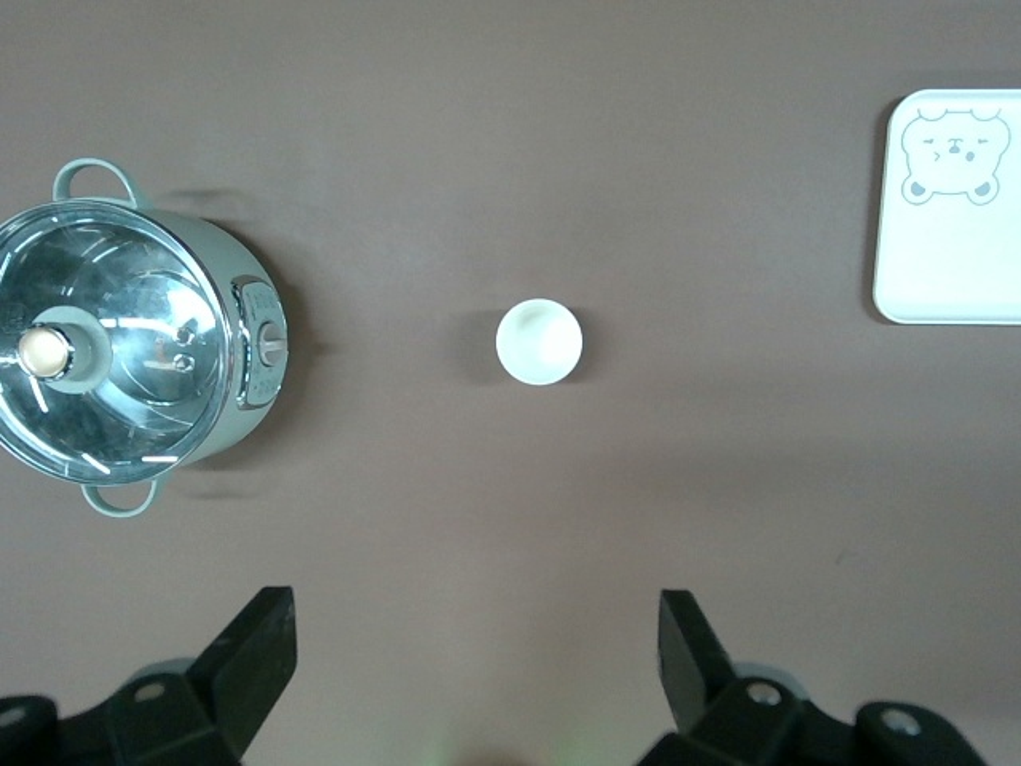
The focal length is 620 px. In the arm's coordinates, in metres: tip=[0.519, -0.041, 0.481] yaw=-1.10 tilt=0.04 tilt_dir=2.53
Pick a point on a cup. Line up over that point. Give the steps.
Cup: pixel (536, 334)
Where the gripper would land: (522, 399)
Error right in the picture ≈ 0.016 m
Error up in the picture ≈ 0.069 m
Picture right, in the arm's axes = (cos(yaw), sin(yaw)) = (cos(-1.10), sin(-1.10)) = (0.454, -0.891)
Picture up, in the arm's axes = (-sin(yaw), cos(yaw)) = (0.891, 0.454)
Move = error right · picture right + error up · picture up = 0.016 · (0.454, -0.891) + 0.069 · (0.891, 0.454) = (0.069, 0.017) m
New position = tip + move = (0.519, -0.041) + (0.069, 0.017) = (0.588, -0.024) m
Distance to move = √(0.069² + 0.017²) = 0.071 m
Lined up already (within 0.02 m)? 0.071 ≥ 0.02, so no
